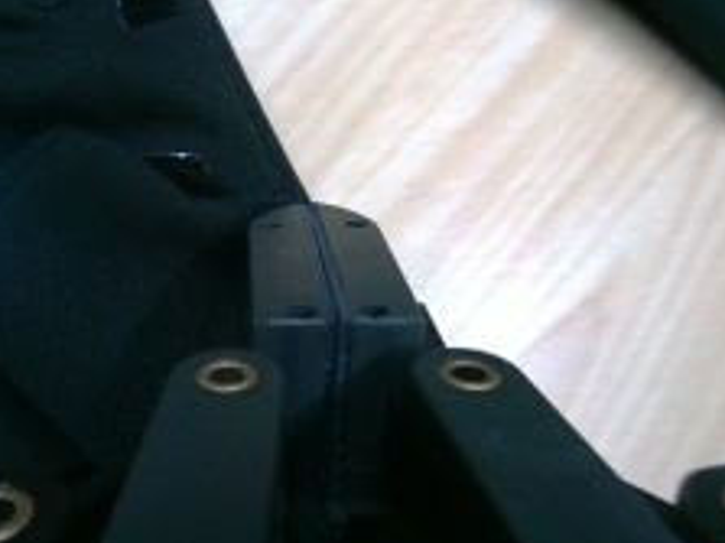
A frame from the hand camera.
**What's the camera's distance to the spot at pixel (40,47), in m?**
0.098 metres

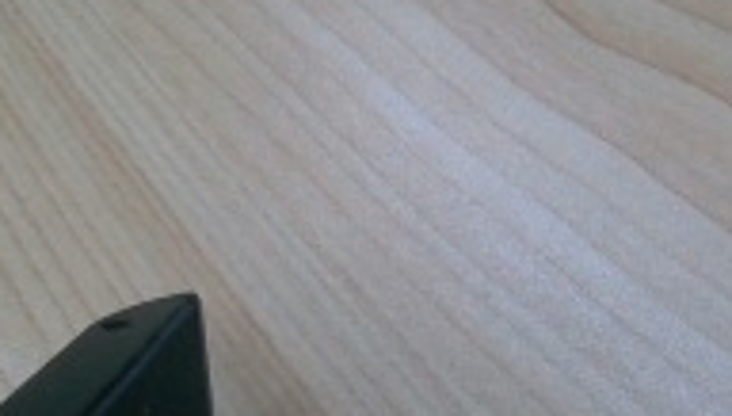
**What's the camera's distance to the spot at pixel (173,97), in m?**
0.135 metres

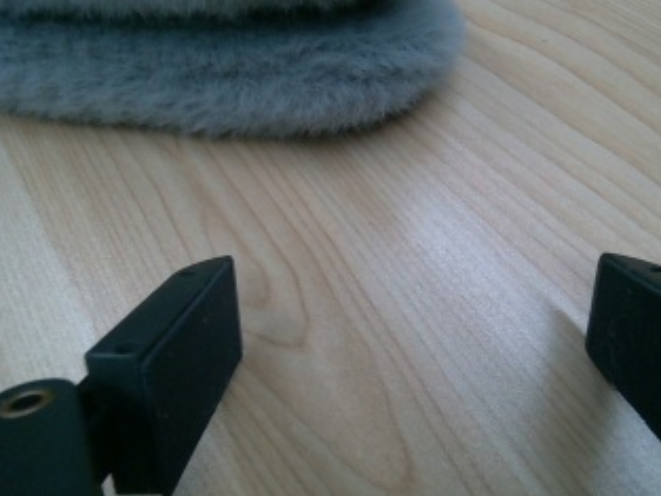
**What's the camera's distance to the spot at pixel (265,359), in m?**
0.103 metres

